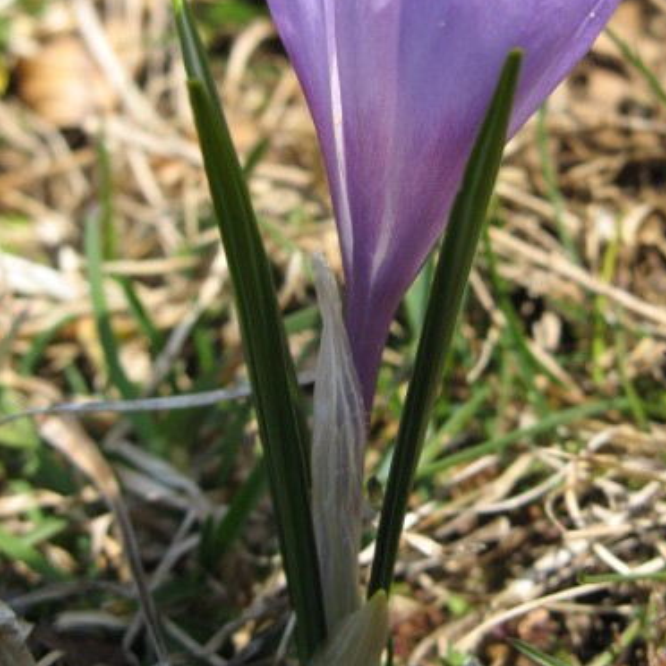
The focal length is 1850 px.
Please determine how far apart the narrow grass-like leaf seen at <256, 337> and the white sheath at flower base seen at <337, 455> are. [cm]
about 1.3 cm
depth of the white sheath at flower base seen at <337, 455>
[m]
about 0.165 m
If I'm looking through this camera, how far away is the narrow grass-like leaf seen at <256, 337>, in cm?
about 16.1 cm
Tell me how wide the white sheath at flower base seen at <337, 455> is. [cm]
about 0.4 cm
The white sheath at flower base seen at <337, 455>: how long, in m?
about 0.033 m
